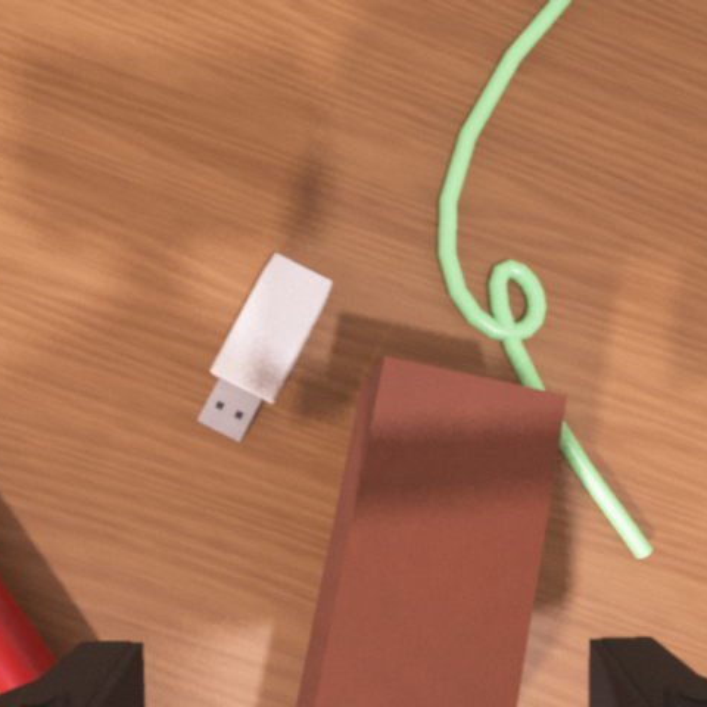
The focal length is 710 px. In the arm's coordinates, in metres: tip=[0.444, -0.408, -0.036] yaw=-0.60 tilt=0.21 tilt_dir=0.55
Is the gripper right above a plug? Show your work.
Plug: at (264, 345)
Going straight down, the gripper lands at: (361, 679)
Gap right in the picture ≈ -0.020 m
Gap up in the picture ≈ 0.066 m
Picture right, in the arm's axes = (cos(yaw), sin(yaw)) = (cos(-0.60), sin(-0.60)) = (0.825, -0.565)
Picture up, in the arm's axes = (-sin(yaw), cos(yaw)) = (0.565, 0.825)
Move = gap right · picture right + gap up · picture up = -0.020 · (0.825, -0.565) + 0.066 · (0.565, 0.825) = (0.021, 0.066) m
New position = tip + move = (0.444, -0.408) + (0.021, 0.066) = (0.465, -0.342) m
Length of the move = √(0.021² + 0.066²) = 0.069 m
Lined up (within 0.02 m)? 0.069 ≥ 0.02, so no
